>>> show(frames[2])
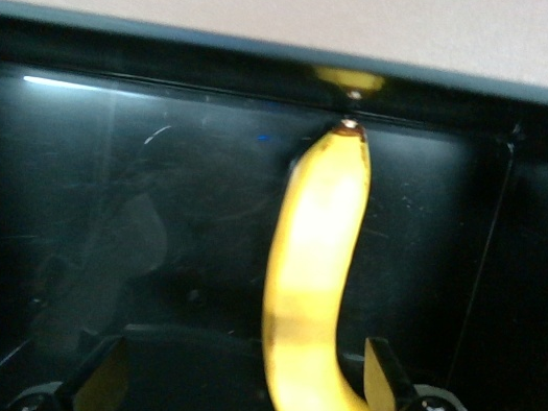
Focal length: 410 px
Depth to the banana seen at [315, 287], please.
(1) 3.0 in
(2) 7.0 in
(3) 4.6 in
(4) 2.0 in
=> 2
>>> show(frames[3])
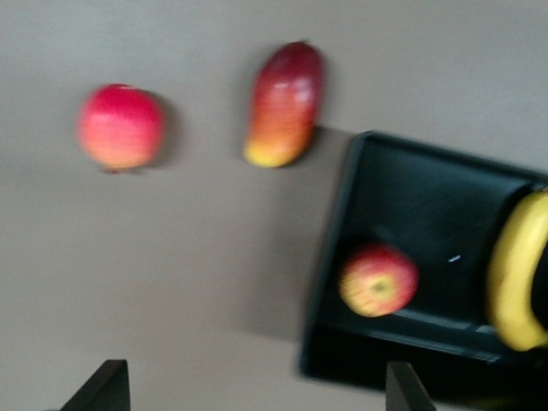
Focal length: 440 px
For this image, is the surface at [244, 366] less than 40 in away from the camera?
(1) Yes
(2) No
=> 1
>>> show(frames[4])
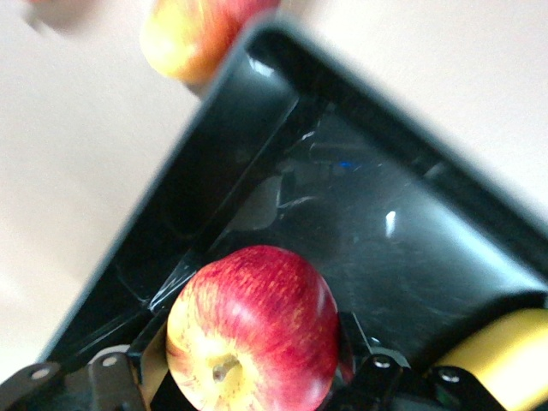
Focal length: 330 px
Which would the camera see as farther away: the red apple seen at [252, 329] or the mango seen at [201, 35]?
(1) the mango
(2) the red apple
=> 1
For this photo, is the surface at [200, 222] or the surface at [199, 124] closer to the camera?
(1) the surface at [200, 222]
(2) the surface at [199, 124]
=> 2
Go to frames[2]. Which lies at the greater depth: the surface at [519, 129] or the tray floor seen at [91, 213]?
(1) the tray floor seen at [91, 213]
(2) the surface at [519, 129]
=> 1
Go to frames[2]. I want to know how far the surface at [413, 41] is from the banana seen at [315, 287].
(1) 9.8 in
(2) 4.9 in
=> 2
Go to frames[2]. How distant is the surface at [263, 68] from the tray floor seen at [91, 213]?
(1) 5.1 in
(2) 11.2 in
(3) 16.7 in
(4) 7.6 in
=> 1
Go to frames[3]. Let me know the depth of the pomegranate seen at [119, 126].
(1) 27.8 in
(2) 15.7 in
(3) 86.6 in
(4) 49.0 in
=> 2
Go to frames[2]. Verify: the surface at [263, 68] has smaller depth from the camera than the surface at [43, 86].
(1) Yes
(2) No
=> 1
